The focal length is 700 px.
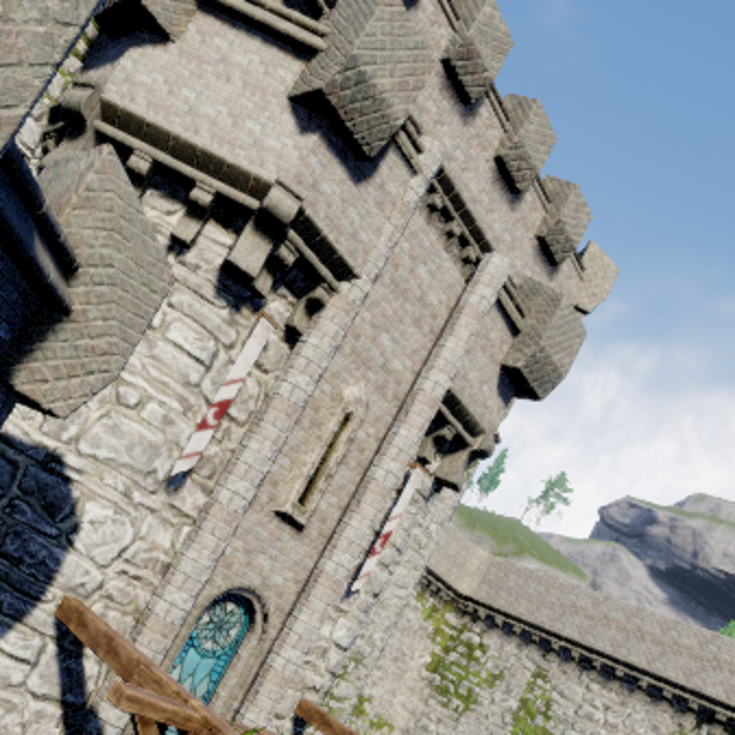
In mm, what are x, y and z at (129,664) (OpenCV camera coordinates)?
(-2816, 3520, 7545)

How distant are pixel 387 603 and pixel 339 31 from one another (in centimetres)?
1451

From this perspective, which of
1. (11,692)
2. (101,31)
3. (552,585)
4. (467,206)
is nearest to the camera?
(11,692)

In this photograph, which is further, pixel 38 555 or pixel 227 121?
pixel 227 121

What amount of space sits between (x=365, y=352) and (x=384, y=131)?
356cm

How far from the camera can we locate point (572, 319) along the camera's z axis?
51.7 ft

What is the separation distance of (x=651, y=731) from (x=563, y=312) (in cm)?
2268

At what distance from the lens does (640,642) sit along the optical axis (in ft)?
102

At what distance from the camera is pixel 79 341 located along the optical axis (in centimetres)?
617

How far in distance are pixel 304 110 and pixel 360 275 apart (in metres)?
2.57

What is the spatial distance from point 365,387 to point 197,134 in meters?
5.06

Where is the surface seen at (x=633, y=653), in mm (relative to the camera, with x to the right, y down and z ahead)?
(11445, 12596, 30976)

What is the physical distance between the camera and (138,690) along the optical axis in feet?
20.0

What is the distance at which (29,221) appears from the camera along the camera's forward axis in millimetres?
5111

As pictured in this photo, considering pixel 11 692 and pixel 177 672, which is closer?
pixel 11 692

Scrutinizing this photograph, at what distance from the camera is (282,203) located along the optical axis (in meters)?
10.5

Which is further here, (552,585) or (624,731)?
(552,585)

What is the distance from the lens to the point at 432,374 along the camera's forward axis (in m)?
13.8

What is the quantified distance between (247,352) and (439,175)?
973 cm

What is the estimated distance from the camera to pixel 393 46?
1117 cm

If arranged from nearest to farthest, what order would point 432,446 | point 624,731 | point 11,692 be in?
point 11,692 → point 432,446 → point 624,731

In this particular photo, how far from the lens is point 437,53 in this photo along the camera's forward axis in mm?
17994

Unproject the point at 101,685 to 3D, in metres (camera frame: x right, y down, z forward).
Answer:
(-4.03, 4.82, 9.52)
